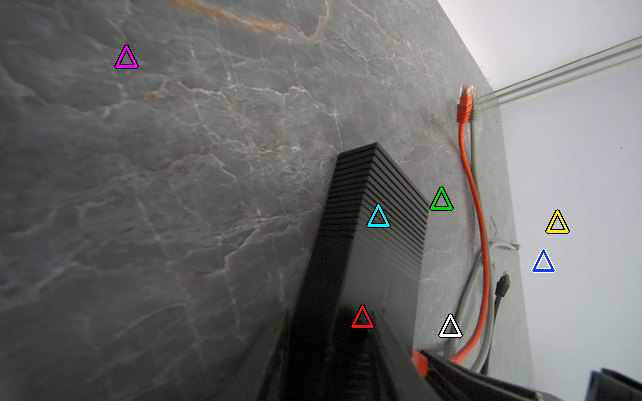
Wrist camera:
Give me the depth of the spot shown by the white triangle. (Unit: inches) 8.7
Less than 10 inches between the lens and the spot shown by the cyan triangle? yep
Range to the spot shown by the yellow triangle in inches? 20.6
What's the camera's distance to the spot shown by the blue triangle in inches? 20.9
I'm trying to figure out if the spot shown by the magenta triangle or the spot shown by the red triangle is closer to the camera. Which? spot shown by the magenta triangle
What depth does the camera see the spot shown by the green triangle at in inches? 9.4
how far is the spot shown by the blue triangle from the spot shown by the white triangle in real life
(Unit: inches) 19.6
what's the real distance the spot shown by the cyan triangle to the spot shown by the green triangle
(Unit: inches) 6.3
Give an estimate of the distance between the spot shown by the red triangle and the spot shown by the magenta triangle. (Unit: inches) 4.8
